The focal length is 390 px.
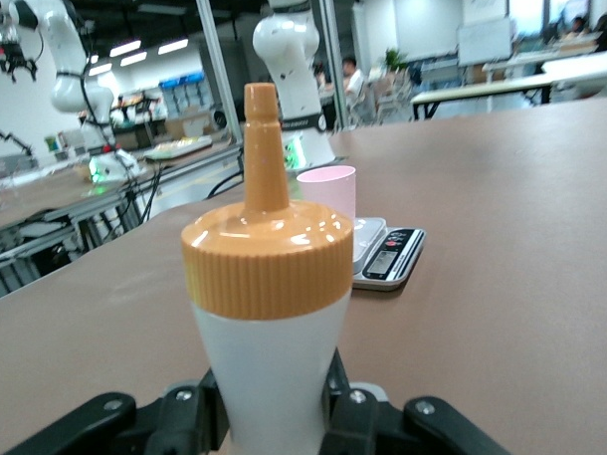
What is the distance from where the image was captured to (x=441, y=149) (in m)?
1.026

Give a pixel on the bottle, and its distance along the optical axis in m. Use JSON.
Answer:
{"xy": [272, 315], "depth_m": 0.094}

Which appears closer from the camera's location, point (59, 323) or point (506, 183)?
point (59, 323)

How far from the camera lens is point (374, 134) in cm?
144.6

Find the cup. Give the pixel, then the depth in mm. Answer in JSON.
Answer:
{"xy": [326, 189], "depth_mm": 464}

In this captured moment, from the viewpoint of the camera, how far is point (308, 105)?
1035mm

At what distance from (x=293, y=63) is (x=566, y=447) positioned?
935 mm

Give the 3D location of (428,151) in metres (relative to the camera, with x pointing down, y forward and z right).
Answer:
(-0.206, 1.041, 0.341)

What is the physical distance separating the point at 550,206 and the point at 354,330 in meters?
0.388

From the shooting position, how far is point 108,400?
0.112m

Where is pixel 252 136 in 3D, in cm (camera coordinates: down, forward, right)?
(-2.4, 10.2, -1.4)

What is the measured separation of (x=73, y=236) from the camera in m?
1.382

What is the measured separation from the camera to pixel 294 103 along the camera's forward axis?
3.369 ft

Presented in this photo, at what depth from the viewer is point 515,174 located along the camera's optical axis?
28.65 inches

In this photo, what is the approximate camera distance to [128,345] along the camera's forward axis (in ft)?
1.423

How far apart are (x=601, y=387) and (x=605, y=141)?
2.526 feet

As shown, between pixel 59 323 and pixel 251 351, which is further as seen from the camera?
pixel 59 323

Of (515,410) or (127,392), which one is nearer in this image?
(515,410)

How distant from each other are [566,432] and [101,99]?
5.764 feet
